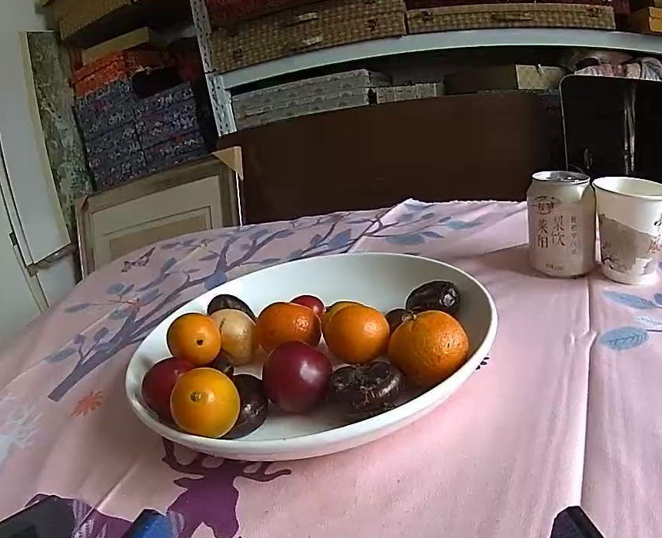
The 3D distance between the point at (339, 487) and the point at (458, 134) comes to one hundred six centimetres.
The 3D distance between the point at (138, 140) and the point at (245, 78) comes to forty-seven centimetres.
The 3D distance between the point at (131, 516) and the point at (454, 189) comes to one hundred nine centimetres.
